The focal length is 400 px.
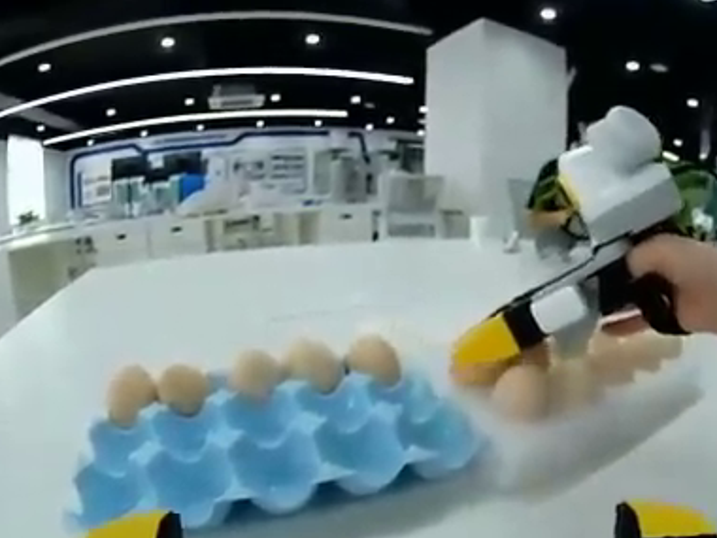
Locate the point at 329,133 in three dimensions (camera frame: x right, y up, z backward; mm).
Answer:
(-491, 2202, -6229)

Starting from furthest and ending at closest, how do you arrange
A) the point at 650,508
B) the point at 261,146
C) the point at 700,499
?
the point at 261,146
the point at 700,499
the point at 650,508

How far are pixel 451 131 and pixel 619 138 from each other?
3.895 meters

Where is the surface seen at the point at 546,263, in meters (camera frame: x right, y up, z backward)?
(0.487, 0.026, -0.968)

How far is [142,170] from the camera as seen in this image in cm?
512.5

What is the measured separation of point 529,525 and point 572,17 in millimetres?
4287

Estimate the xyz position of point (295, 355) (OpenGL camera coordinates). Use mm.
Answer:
(-46, -61, -280)

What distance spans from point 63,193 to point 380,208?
5611 mm

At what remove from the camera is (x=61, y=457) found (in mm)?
216

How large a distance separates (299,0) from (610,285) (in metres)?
4.111

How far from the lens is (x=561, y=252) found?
0.998m

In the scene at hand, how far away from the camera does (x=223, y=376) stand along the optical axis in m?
0.277

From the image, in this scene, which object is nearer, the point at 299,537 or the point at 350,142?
the point at 299,537

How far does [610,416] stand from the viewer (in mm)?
225

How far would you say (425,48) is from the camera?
4.523 metres

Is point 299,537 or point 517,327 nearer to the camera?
point 299,537

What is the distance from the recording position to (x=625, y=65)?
3.508 m

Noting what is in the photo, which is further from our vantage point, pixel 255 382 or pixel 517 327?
pixel 255 382

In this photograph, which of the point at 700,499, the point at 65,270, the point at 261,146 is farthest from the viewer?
the point at 261,146

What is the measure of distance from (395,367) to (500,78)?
3755 millimetres

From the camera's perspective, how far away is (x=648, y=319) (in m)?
0.224

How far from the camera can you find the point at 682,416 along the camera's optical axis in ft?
0.836

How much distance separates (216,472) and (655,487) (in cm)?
27.6
